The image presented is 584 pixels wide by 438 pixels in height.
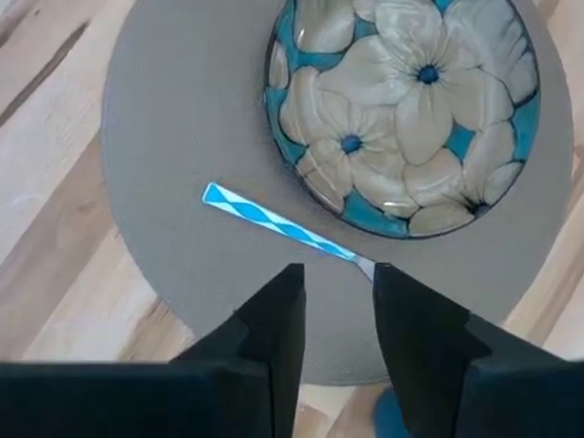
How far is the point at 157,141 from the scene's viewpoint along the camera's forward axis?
0.277 metres

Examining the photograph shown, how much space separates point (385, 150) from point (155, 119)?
16.8cm

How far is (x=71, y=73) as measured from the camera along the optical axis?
0.874ft

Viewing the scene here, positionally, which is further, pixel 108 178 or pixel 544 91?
pixel 544 91

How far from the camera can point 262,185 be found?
0.954ft

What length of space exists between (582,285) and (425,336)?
361 mm

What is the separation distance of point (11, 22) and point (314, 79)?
202mm

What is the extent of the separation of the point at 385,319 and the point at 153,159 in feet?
0.748

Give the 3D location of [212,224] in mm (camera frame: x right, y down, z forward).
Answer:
(-57, 4, 285)

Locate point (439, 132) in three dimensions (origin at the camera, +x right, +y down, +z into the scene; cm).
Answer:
(11.6, -6.8, 30.6)

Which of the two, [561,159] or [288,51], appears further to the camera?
[561,159]

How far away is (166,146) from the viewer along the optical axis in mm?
278

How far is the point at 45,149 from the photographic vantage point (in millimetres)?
265

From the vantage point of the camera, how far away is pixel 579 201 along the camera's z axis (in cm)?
34.0

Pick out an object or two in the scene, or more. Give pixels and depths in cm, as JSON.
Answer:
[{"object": "flower-patterned plate", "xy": [409, 110], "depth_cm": 30.2}]

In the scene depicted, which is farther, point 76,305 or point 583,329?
point 583,329

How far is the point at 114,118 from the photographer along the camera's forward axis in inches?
10.70

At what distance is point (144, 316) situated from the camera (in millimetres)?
279
